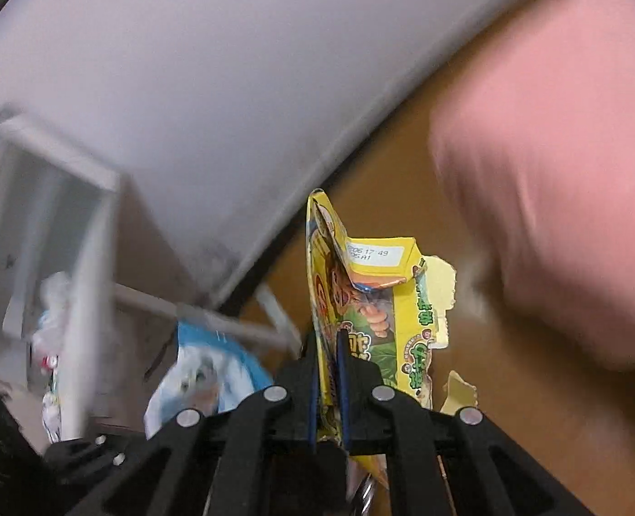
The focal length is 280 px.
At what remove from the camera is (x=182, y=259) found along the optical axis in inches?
32.28

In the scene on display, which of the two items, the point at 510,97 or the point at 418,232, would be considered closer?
the point at 510,97

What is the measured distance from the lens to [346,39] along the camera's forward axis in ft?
2.145

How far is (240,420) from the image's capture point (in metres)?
0.064

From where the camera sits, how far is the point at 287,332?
871mm

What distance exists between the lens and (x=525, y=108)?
0.840ft

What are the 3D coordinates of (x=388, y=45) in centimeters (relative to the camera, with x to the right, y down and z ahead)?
(23.1, -72.9, 72.5)

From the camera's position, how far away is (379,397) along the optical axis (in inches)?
2.88

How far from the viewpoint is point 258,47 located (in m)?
0.557

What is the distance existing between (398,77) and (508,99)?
0.706m

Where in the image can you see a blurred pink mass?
(577,179)

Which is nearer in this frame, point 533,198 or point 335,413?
point 335,413

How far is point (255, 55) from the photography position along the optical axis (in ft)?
1.866

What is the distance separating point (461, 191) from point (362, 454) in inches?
15.98

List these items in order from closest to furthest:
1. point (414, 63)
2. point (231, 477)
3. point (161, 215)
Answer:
1. point (231, 477)
2. point (161, 215)
3. point (414, 63)

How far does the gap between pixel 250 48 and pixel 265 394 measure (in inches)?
29.92

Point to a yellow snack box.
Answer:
(373,311)

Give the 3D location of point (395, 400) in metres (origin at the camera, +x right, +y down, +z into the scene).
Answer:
(0.023, 0.041, 0.072)

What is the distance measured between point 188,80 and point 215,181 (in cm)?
30.2
